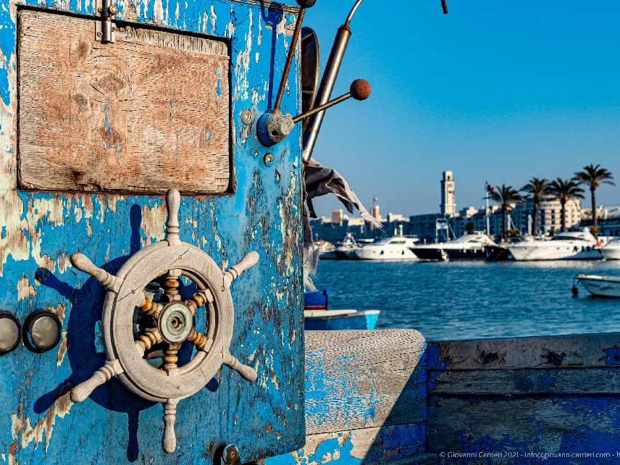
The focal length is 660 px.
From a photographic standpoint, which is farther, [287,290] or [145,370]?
[287,290]

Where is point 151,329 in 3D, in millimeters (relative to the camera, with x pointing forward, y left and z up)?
(2282, 544, -334)

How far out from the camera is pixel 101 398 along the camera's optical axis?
2348 millimetres

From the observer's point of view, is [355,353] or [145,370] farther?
[355,353]

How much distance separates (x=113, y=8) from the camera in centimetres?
232

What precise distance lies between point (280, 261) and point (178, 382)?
0.64m

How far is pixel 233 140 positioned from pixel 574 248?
259ft

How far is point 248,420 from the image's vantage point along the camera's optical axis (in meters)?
2.62

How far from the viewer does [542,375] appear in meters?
3.17

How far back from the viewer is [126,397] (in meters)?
2.39

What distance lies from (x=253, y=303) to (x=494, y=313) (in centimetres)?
3043

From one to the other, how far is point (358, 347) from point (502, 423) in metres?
0.80

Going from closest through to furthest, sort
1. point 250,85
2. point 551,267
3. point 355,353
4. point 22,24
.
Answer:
point 22,24 → point 250,85 → point 355,353 → point 551,267

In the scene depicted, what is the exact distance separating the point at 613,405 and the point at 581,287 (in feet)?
140

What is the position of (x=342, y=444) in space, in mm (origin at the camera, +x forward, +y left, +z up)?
(3114, -153, -1001)

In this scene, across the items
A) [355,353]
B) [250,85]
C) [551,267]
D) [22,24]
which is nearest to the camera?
[22,24]

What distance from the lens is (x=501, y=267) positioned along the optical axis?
6982cm

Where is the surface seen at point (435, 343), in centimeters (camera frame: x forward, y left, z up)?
(333, -64, -56)

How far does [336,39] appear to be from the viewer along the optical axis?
133 inches

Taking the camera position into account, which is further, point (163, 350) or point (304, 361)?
point (304, 361)

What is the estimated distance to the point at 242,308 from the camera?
2589 mm

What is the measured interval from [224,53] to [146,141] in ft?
1.57

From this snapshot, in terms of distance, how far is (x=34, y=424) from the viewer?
2.23m
